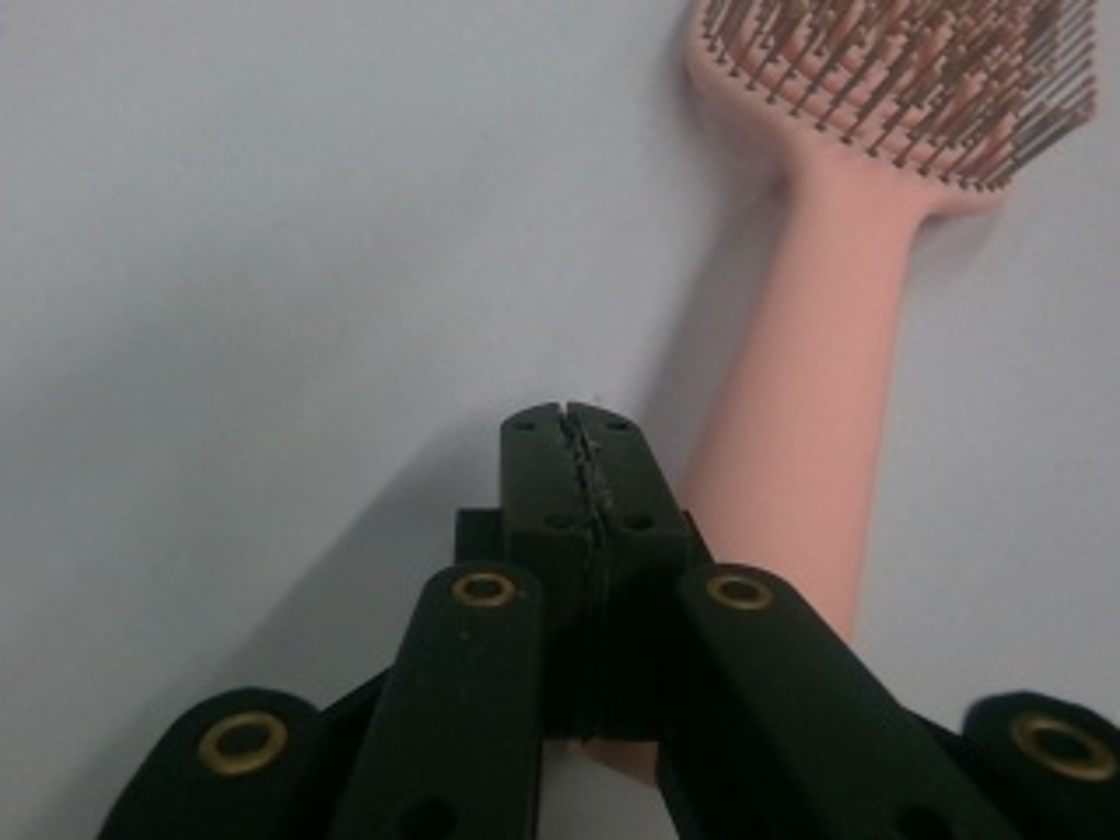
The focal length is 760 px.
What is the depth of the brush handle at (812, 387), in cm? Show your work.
Actual span ≈ 2.1 cm
Edge pixels: (728, 373), (883, 400)
Span in pixels = √((883 − 728)² + (400 − 373)²) = 157 px
Depth = focal length × actual span ÷ span in pixels = 760 × 2.1 ÷ 157 = 10.2 cm
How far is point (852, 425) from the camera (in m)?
0.100
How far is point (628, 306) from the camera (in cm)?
13.8
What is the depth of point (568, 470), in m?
0.090
